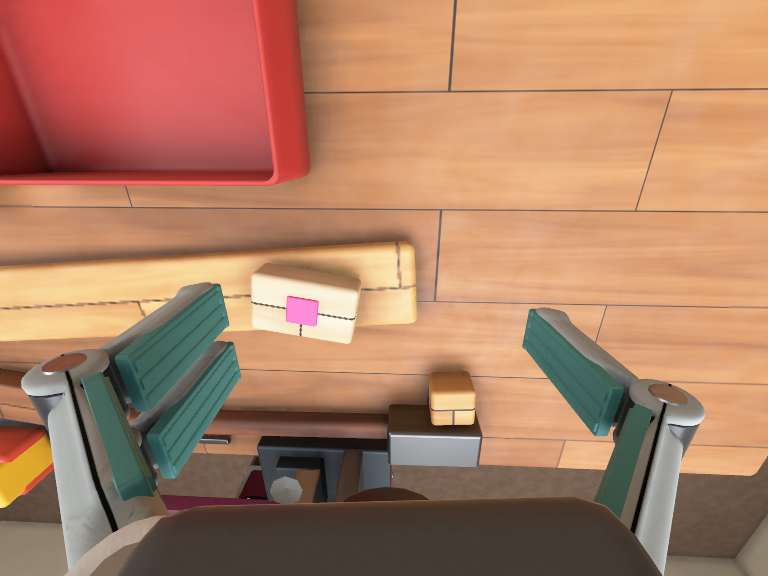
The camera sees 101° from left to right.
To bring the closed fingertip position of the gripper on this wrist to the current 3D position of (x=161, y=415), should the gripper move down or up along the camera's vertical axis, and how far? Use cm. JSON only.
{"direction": "down", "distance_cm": 2.1}

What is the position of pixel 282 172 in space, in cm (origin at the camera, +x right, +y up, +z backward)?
(-7.3, 8.3, -22.8)

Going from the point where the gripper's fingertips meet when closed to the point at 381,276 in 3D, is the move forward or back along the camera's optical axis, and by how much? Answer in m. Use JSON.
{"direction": "forward", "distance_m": 0.188}

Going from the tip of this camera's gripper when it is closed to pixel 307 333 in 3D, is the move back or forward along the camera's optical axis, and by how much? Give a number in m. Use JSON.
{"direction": "forward", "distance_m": 0.178}

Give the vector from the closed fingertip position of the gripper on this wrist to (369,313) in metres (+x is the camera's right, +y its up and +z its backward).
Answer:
(-0.014, -0.010, -0.205)

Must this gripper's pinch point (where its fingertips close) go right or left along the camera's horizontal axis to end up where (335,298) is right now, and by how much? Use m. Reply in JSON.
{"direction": "left", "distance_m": 0.043}

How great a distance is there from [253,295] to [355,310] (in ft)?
0.314

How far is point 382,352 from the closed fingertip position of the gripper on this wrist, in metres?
0.257

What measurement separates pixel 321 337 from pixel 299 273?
0.065 metres

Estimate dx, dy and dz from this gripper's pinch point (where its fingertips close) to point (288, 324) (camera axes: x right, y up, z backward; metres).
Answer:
(-0.090, -0.018, -0.175)

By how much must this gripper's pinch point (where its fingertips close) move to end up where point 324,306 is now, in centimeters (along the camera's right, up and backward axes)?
(-5.4, 0.0, -16.5)

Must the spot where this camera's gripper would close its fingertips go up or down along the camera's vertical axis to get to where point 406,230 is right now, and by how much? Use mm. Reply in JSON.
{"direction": "up", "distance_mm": 76}

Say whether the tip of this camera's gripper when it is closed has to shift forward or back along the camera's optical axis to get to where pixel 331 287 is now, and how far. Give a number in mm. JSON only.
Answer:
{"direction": "forward", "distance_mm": 159}

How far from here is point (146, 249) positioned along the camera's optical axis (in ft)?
1.129

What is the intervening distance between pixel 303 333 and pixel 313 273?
5.9 cm

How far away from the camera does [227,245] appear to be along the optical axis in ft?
1.109

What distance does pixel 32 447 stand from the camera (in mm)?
425

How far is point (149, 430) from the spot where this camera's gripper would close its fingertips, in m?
0.081

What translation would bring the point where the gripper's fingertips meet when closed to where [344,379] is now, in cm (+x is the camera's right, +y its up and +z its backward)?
(-4.8, -9.8, -26.9)

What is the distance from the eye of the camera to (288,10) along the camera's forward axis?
0.766ft
